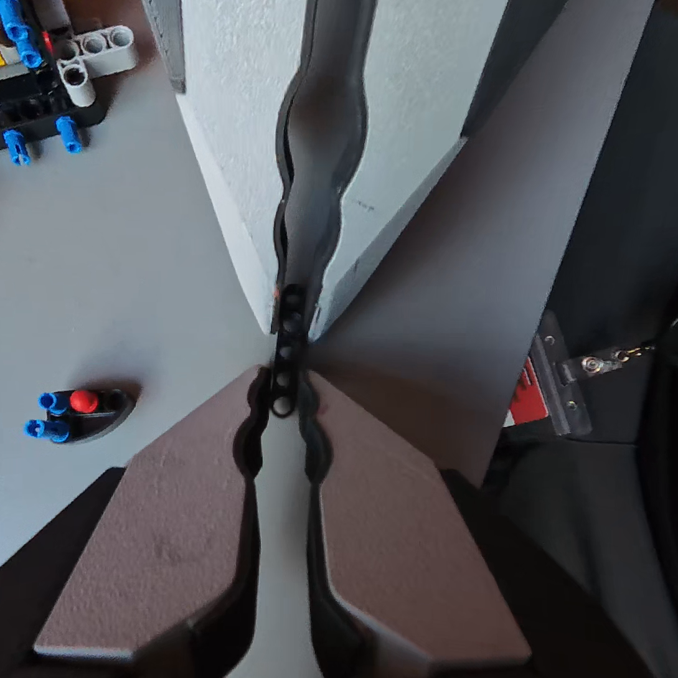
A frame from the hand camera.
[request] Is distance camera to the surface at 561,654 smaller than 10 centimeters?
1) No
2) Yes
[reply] 2) Yes
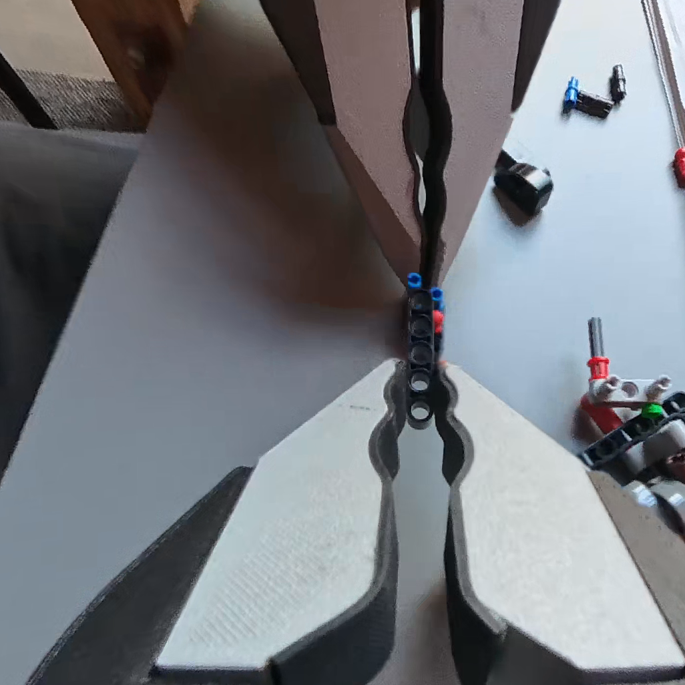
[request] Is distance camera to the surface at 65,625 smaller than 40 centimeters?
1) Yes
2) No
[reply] 1) Yes
